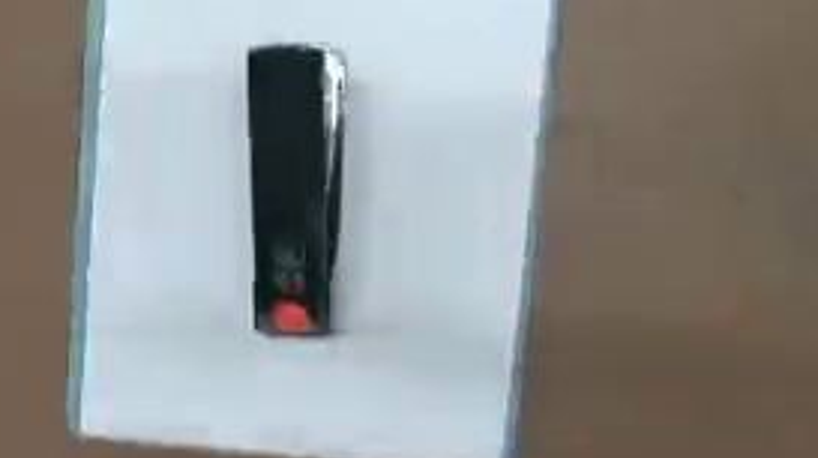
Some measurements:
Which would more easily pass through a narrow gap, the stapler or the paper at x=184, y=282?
the stapler
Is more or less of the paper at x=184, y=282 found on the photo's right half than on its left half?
less
